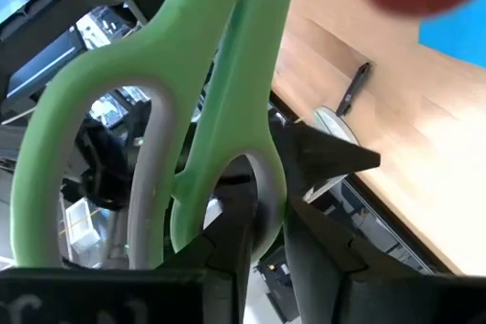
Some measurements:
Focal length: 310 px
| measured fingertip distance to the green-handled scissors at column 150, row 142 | 47 mm. |
